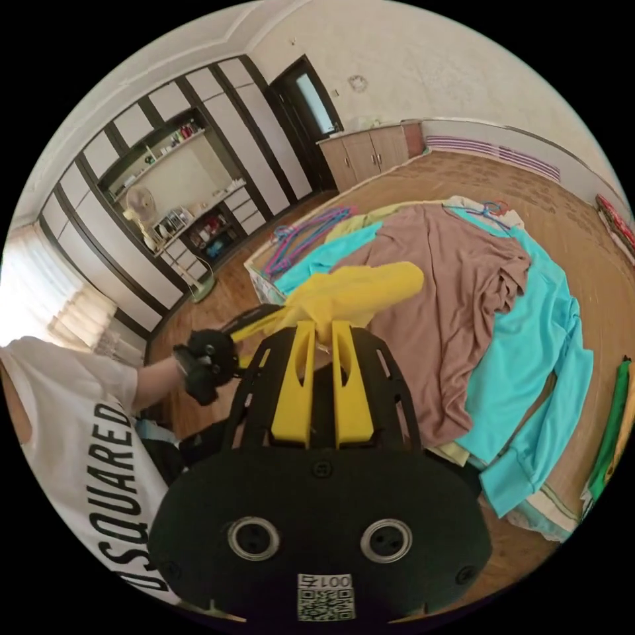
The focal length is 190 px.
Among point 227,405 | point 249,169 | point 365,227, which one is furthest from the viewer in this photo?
point 249,169

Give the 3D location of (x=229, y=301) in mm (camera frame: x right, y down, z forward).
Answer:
(-1050, -273, 2017)

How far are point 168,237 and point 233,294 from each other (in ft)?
4.789

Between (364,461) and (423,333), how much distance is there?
32.3 centimetres

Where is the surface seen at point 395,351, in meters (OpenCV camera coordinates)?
(0.137, 0.049, 0.321)

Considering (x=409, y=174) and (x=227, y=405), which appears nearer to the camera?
(x=409, y=174)

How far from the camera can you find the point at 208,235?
2.444m

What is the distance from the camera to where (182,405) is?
4.748 feet

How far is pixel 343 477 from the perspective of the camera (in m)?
0.043

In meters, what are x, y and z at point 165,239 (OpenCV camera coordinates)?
(-2.212, -1.209, 1.946)

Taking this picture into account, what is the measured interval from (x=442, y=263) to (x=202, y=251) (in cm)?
319.0

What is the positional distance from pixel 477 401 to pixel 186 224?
3.359 m

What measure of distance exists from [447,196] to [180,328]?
3136 millimetres

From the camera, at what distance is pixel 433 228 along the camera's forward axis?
1.483ft

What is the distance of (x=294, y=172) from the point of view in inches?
99.00

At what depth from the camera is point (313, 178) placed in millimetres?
2726

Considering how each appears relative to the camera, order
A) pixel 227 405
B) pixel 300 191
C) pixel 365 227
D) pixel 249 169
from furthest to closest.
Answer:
pixel 300 191 → pixel 249 169 → pixel 227 405 → pixel 365 227

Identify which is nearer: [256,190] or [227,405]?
[227,405]

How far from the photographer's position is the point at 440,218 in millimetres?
470

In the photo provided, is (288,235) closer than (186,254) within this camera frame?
Yes

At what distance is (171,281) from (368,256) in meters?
3.182

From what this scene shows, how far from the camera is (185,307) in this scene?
254.4 centimetres

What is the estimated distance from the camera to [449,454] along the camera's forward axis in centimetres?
19.2
